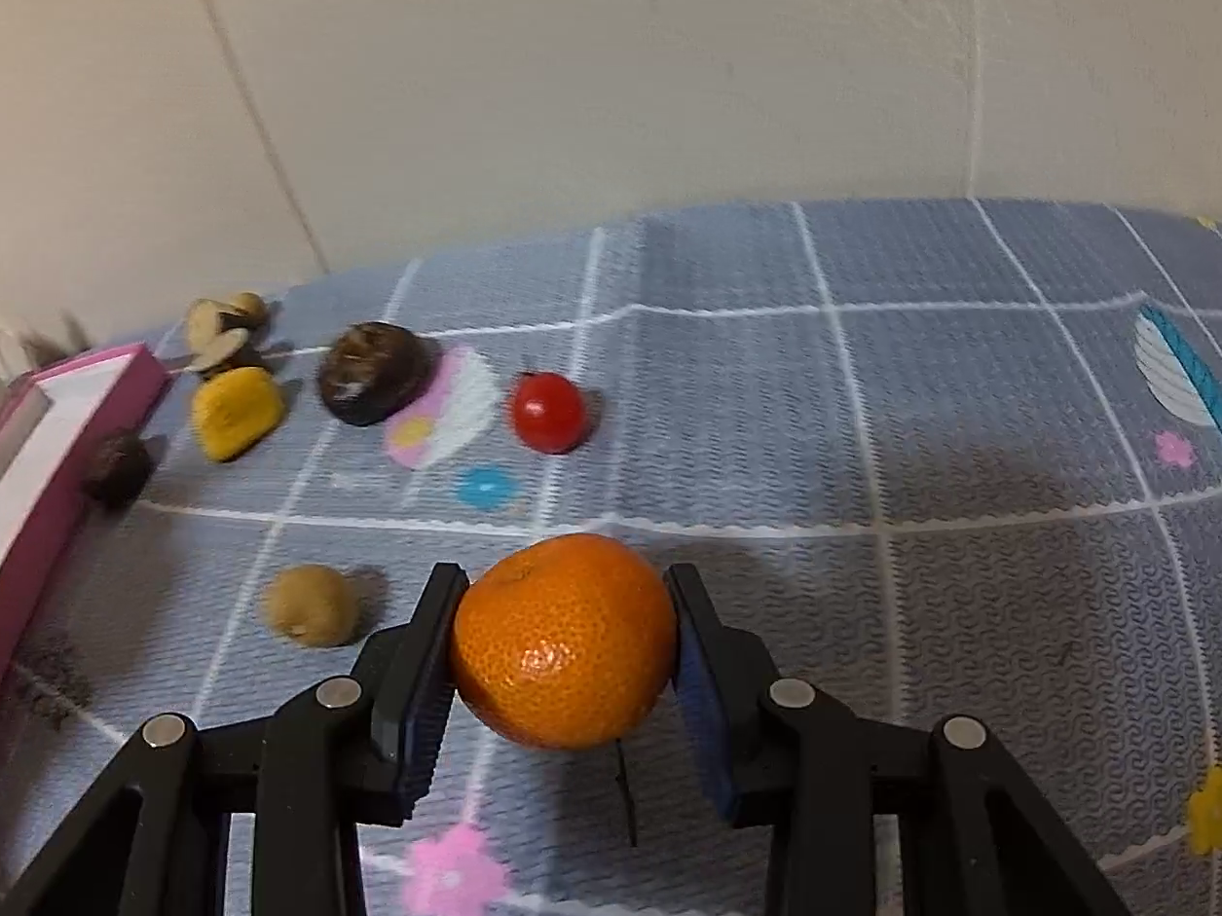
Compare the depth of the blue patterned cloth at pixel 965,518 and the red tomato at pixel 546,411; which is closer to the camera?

That would be the blue patterned cloth.

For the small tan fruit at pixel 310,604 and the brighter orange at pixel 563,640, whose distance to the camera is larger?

The farther one is the small tan fruit.

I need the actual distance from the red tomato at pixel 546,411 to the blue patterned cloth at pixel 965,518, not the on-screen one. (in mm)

Close to 137mm.

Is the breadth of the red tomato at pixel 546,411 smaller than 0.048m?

Yes.

